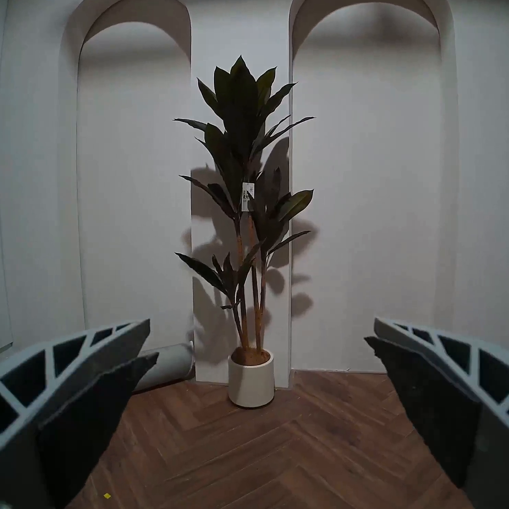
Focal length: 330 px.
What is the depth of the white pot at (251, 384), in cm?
151.4
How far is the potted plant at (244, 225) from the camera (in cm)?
142.0
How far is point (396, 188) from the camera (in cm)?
172.1
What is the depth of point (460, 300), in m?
1.558
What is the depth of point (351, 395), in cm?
158.2
